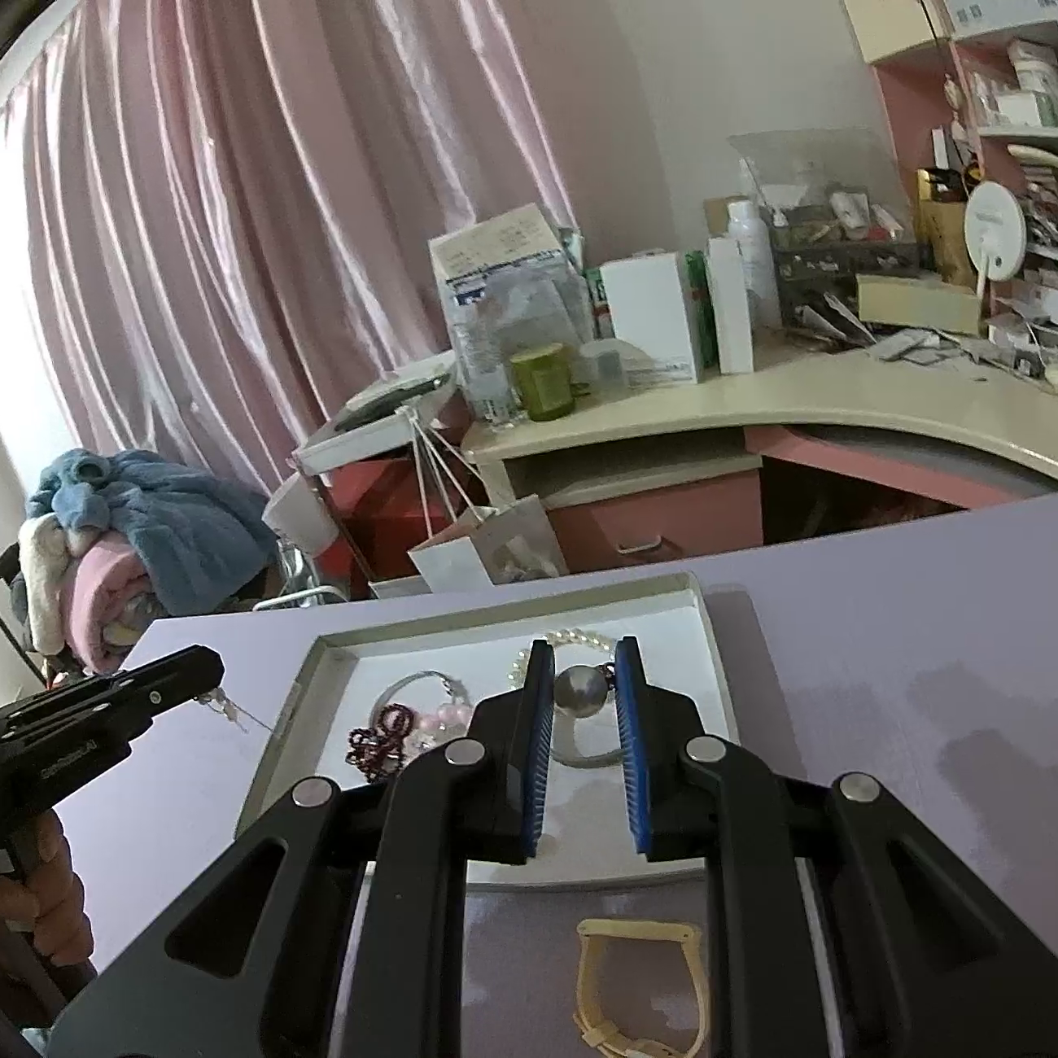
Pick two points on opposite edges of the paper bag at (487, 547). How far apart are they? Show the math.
True size ~ 19.9 cm
Endpoints: (413, 562), (554, 534)
Apparent size = sqrt((554 - 413)**2 + (562 - 534)**2) = 144 px
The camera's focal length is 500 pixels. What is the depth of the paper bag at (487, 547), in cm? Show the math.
Distance = focal length * true size / apparent size = 500 * 19.9 / 144 = 69.1 cm
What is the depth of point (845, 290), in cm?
72.4
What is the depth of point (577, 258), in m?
0.685
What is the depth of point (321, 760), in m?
0.284
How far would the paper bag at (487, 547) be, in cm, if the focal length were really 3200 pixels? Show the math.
Distance = focal length * true size / apparent size = 3200 * 19.9 / 144 = 442.2 cm
